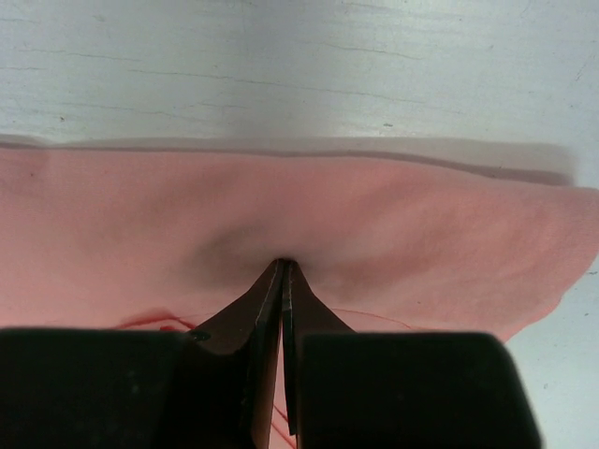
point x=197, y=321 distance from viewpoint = 16.3 cm.
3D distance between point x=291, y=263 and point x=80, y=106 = 9.2 cm.
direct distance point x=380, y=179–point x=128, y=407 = 11.6 cm.
